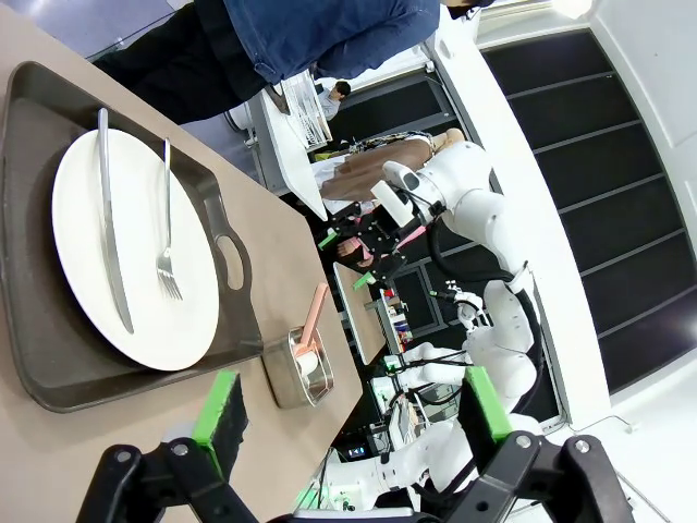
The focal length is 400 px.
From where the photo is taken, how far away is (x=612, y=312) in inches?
160.31

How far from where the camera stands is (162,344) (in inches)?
13.55

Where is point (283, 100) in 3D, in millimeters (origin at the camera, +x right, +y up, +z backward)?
(-287, 748, -1659)

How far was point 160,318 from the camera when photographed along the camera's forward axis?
1.186ft

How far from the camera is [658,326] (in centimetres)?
389.8

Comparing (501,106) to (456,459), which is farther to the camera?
(501,106)

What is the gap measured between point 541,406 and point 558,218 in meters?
2.362

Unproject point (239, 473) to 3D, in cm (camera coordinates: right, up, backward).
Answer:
(-12.6, -23.9, -40.6)

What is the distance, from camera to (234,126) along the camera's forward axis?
334.9 centimetres

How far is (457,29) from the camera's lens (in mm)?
4501

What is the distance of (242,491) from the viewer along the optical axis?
1.290 feet

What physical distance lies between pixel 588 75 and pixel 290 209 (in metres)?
5.474

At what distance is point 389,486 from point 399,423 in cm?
137.3

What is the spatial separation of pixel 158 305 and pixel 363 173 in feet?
6.097

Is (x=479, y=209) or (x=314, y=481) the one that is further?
(x=314, y=481)

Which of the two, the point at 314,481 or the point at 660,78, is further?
the point at 660,78

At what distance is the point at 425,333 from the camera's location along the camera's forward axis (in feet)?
15.712

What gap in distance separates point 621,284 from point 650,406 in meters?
1.547

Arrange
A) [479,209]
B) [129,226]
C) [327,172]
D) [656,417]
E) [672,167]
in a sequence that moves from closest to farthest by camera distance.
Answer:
1. [129,226]
2. [479,209]
3. [327,172]
4. [656,417]
5. [672,167]

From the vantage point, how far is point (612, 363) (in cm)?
400.4

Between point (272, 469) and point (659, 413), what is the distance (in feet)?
15.178

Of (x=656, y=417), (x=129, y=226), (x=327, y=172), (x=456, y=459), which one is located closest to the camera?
(x=129, y=226)

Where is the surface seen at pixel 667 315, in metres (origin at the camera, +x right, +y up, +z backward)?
(4.100, -0.616, -3.883)
